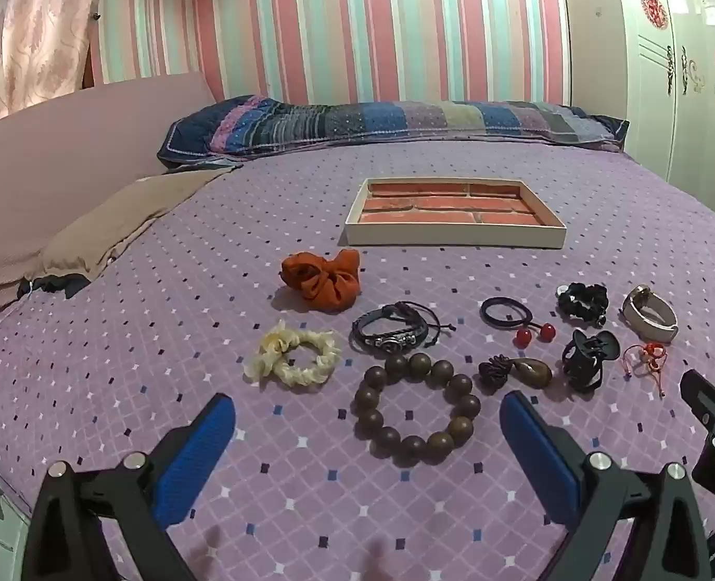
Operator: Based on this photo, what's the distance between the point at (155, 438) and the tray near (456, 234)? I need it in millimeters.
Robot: 440
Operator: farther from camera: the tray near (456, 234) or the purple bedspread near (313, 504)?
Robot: tray
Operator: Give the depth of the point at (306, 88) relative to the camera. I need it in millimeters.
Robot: 1631
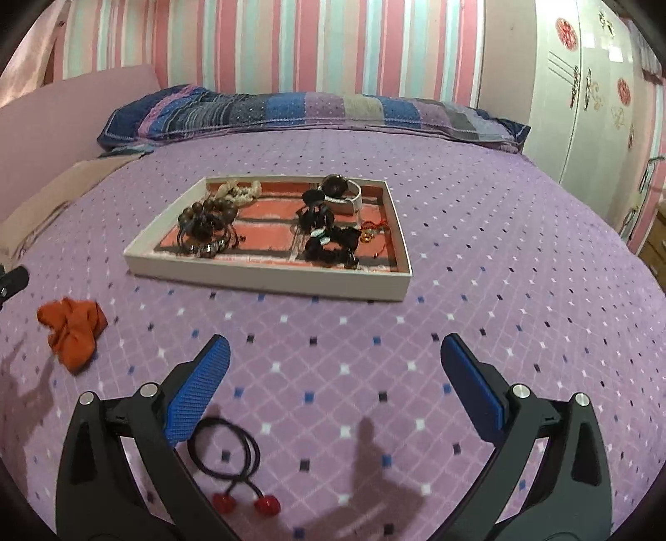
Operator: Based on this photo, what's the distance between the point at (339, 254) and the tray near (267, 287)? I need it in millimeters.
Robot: 89
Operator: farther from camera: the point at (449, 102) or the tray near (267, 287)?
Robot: point at (449, 102)
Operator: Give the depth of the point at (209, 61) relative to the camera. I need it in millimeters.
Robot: 1168
